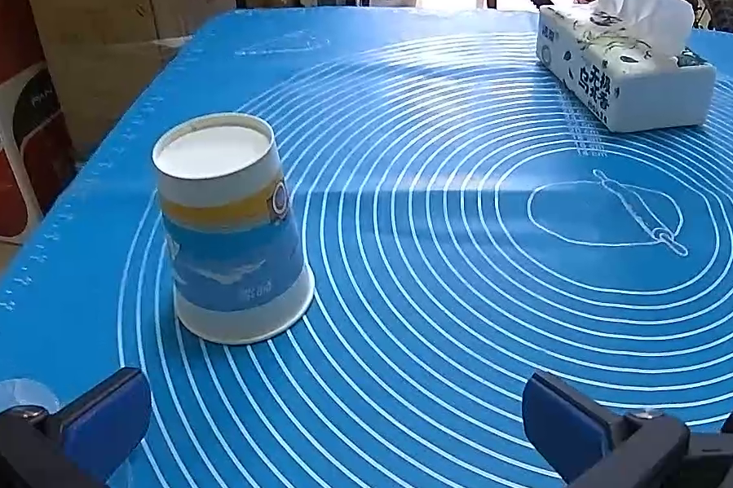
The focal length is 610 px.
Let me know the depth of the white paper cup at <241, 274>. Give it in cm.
24.8
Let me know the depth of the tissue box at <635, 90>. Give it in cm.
36.2
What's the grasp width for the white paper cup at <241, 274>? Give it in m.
0.054
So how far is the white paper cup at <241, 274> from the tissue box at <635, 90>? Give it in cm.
28.4
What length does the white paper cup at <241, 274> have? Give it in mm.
100
